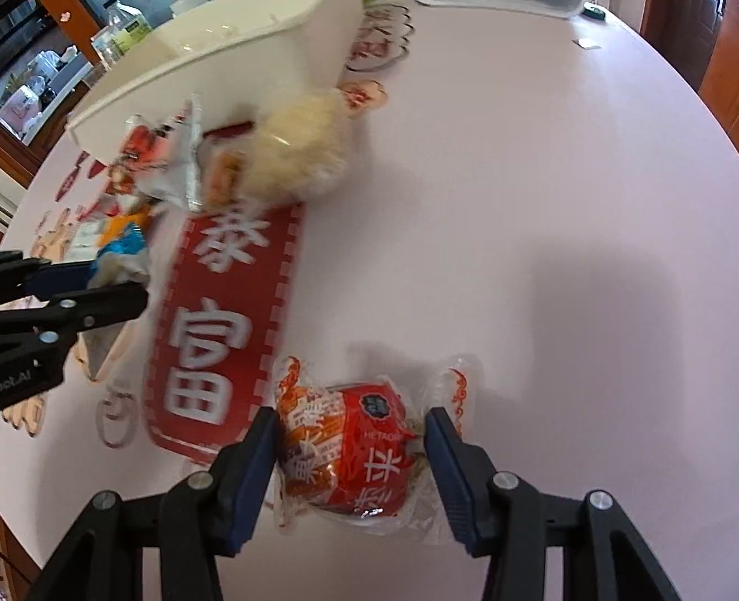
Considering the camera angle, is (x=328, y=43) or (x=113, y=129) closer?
(x=328, y=43)

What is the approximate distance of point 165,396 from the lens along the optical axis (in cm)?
16.7

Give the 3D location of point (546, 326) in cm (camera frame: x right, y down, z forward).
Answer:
(8.5, 1.1, 14.7)

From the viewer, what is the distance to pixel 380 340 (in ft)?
0.52

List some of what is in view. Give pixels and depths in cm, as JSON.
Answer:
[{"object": "red packet", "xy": [350, 444], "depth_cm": 9.4}, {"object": "red printed mat", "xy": [221, 326], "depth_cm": 17.8}, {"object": "pale puffed snack bag", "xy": [300, 156], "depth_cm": 17.7}]

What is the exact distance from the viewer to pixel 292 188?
17.9 centimetres

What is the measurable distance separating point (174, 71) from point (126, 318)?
0.18 meters

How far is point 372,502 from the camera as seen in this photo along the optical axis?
0.10 metres

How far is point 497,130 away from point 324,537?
259 millimetres

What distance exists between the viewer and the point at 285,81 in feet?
0.65

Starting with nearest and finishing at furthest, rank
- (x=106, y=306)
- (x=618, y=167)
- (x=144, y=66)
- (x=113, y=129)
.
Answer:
(x=106, y=306)
(x=618, y=167)
(x=113, y=129)
(x=144, y=66)

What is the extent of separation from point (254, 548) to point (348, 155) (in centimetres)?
23.1

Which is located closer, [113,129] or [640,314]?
[640,314]

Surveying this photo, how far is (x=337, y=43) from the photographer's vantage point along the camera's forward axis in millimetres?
220

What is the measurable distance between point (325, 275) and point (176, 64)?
195 mm

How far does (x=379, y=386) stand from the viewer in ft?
0.37

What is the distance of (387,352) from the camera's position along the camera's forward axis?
156 millimetres

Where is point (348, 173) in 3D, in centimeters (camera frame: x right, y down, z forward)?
(-1.3, -8.1, 20.5)
